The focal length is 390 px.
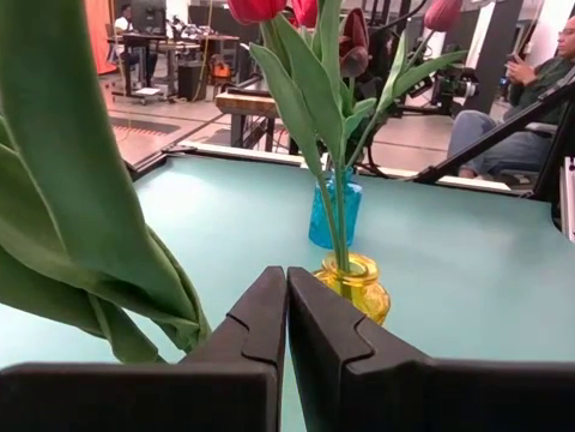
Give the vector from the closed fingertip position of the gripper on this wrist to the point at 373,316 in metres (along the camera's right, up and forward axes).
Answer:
(0.065, -0.056, 0.192)

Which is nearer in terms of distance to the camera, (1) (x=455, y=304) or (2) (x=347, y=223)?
(1) (x=455, y=304)

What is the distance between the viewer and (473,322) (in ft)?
1.411

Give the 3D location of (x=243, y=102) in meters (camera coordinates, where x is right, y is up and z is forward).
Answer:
(-0.211, 0.539, 1.842)

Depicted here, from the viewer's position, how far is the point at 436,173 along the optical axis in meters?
0.774

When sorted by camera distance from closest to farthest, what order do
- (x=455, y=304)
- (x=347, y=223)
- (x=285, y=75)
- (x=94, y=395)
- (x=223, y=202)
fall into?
(x=94, y=395)
(x=285, y=75)
(x=455, y=304)
(x=347, y=223)
(x=223, y=202)

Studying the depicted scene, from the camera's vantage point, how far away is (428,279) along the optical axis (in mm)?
497

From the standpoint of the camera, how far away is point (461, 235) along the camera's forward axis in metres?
0.616

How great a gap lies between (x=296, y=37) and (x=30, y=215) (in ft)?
0.560

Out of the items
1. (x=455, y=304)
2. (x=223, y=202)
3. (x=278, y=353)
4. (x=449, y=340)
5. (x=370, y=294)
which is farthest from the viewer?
(x=223, y=202)

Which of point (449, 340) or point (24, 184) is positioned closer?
point (24, 184)

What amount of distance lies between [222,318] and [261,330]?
0.337 meters

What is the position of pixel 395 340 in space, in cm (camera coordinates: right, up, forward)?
(1.8, -2.1, 6.7)

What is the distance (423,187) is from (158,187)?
20.14 inches

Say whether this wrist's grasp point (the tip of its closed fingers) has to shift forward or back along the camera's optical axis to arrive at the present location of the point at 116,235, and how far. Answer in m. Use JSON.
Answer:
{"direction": "back", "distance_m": 0.028}

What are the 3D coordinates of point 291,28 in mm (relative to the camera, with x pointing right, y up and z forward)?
(2, 100, 207)

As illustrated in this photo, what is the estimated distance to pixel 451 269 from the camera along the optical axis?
0.524m

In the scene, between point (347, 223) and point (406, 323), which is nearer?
point (406, 323)

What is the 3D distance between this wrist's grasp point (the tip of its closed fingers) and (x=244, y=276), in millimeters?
357

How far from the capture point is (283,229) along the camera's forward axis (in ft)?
1.898

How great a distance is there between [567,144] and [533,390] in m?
0.834

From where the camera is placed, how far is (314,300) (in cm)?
8.2

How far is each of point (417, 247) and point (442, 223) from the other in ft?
0.356

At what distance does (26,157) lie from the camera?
0.067 meters

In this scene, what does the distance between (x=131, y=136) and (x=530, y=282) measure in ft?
13.660

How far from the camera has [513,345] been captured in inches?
15.90

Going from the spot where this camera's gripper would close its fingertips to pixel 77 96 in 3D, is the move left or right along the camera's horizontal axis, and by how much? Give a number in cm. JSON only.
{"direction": "left", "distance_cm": 3.7}
